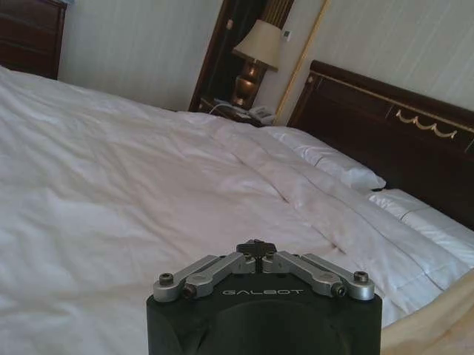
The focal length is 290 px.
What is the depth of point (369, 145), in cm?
191.4
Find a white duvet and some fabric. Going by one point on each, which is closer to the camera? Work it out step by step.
White duvet: pixel (122, 190), depth ≈ 71.5 cm
Fabric: pixel (321, 155), depth ≈ 179.5 cm
Compare the depths: 71.5 < 179.5
Closer: white duvet
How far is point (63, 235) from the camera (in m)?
0.52
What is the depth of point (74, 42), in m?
2.83
